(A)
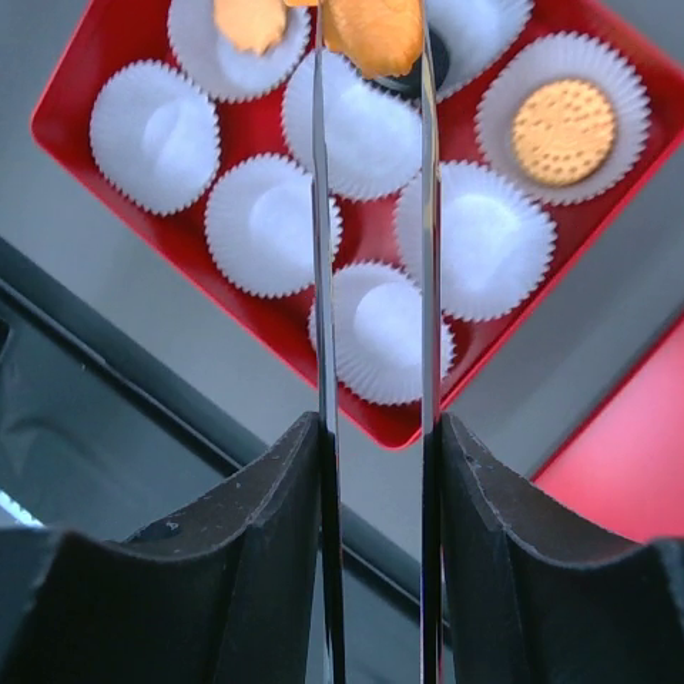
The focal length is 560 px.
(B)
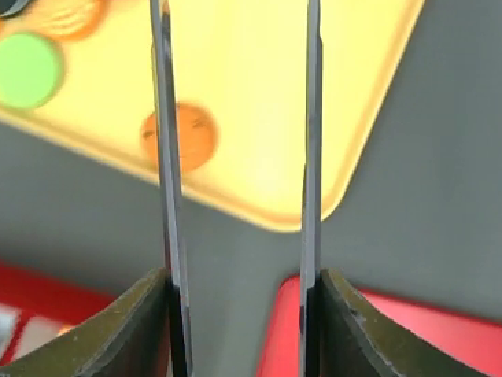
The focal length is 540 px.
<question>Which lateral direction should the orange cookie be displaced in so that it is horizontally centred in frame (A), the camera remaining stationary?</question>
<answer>left</answer>
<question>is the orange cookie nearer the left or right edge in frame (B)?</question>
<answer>left</answer>
